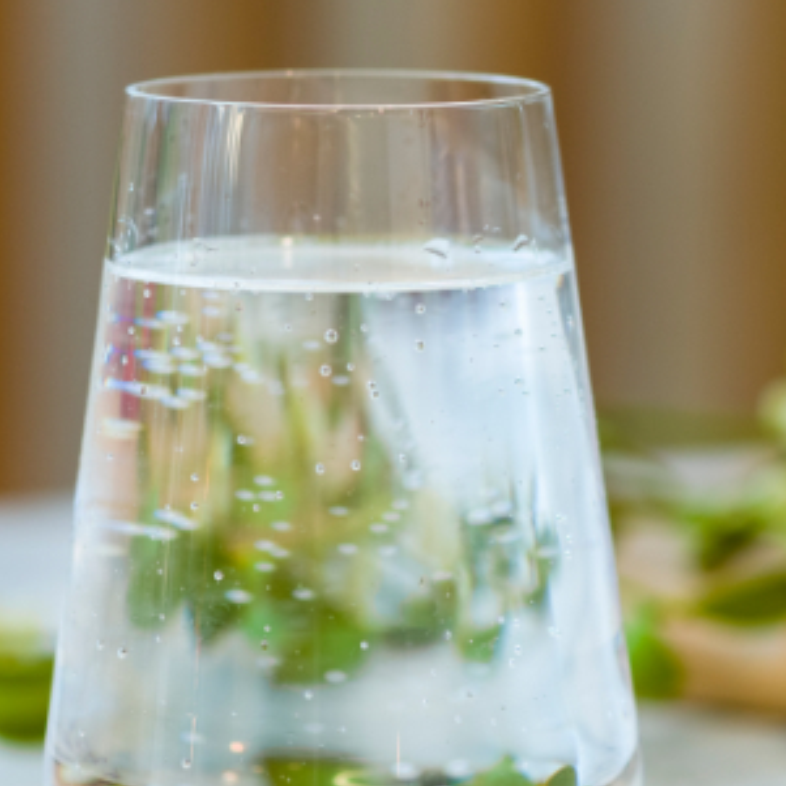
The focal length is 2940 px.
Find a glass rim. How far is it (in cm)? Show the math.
Location: (340, 74)
Opposite edges: (126, 90), (549, 90)
Apparent size = 549 − 126 = 423 px
Physical size ≈ 5.7 cm
Depth = focal length × physical size ÷ apparent size = 2940 × 5.7 ÷ 423 = 39.6 cm
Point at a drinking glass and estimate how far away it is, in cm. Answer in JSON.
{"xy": [338, 534], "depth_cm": 37.6}
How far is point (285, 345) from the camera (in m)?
0.376
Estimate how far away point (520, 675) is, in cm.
38.4
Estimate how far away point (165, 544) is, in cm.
38.4
